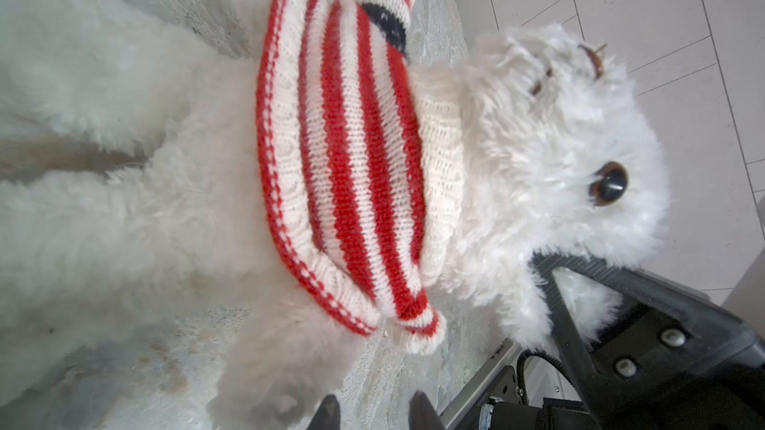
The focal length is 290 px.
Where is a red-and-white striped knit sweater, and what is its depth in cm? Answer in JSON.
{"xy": [337, 120], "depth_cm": 9.8}
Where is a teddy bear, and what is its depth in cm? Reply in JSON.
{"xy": [345, 179], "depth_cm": 9.9}
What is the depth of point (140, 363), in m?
0.15
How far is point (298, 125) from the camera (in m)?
0.10
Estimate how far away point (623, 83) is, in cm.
10.0
